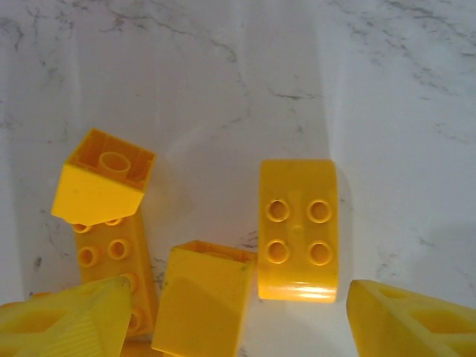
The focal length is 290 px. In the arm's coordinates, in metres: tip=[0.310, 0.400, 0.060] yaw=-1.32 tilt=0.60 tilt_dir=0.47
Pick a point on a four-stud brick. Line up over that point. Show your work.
Four-stud brick: pixel (298, 229)
Spot straight below the gripper: (245, 286)
Gap right in the picture: about 0.020 m
Gap up in the picture: about 0.021 m
Picture right, in the arm's axes = (cos(yaw), sin(yaw)) = (cos(-1.32), sin(-1.32)) = (0.248, -0.969)
Picture up, in the arm's axes = (-sin(yaw), cos(yaw)) = (0.969, 0.248)
Move = gap right * picture right + gap up * picture up = 0.020 * (0.248, -0.969) + 0.021 * (0.969, 0.248) = (0.025, -0.014) m
New position = tip + move = (0.310, 0.400) + (0.025, -0.014) = (0.335, 0.386) m
Length of the move = sqrt(0.025^2 + (-0.014)^2) = 0.029 m
Lined up already (within 0.02 m)? 0.029 >= 0.02, so no
